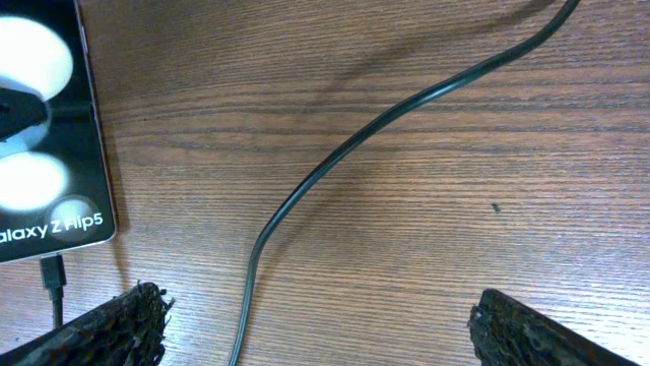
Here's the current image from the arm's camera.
Ignoring sideways offset, the phone seen at <57, 211> is ahead of the fingertips along the approach axis by 10.2 centimetres.
The lateral move that lines the hand up with the phone seen at <57, 211> is 16.3 centimetres left.
